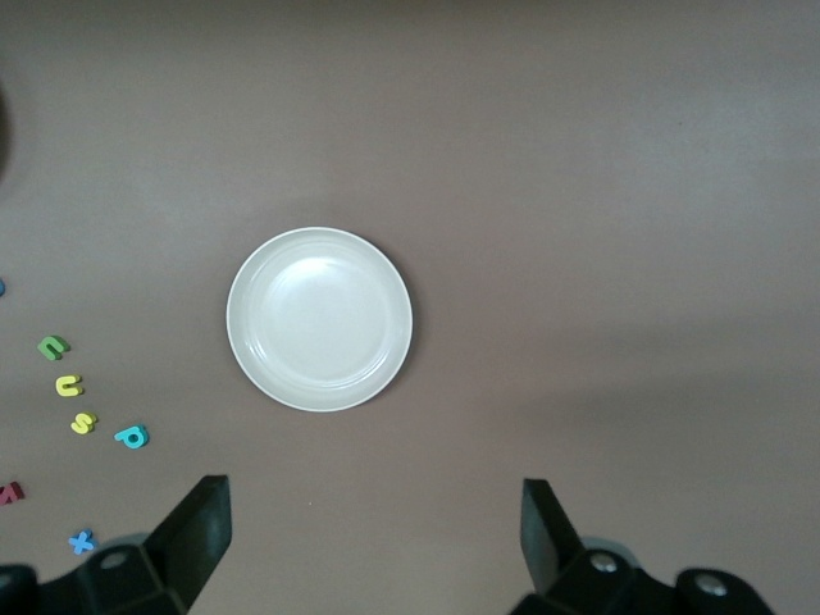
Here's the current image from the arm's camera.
lateral gap from the fingertips to the beige plate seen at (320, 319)	left: 87 mm
fingers to the beige plate forward along the gripper's axis	386 mm
gripper-frame up/down to the beige plate	up: 4 mm
